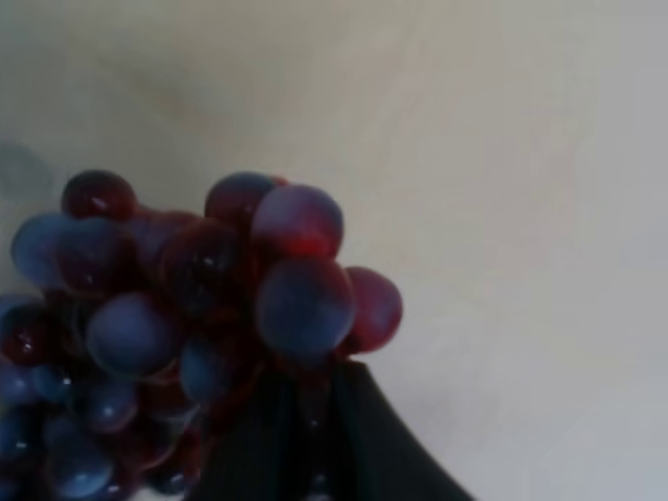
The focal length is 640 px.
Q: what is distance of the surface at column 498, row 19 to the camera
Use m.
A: 0.285 meters, roughly.
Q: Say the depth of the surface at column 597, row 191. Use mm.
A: Its depth is about 297 millimeters.
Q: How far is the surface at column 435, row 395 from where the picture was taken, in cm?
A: Around 27.4 centimeters.
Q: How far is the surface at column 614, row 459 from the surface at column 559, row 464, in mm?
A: Roughly 28 millimeters.
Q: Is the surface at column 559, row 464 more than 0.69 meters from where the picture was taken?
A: no
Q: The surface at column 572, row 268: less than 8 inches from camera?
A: no
